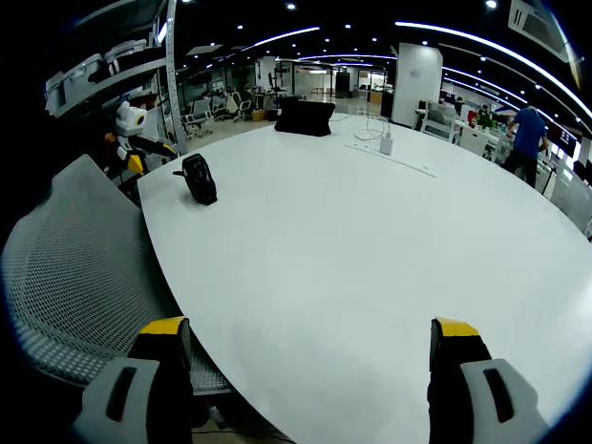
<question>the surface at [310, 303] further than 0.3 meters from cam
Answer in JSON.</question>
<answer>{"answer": false}</answer>
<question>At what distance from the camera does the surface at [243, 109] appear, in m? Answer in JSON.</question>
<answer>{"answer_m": 4.520}</answer>
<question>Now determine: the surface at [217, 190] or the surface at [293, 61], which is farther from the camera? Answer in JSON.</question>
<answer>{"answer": "surface at [293, 61]"}</answer>
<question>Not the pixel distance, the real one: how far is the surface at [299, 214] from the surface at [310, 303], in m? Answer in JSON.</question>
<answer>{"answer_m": 0.159}</answer>
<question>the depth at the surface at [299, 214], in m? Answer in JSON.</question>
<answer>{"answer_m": 0.330}</answer>
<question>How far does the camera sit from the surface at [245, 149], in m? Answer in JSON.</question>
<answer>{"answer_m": 0.611}</answer>
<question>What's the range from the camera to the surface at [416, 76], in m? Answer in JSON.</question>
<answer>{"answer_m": 3.455}</answer>
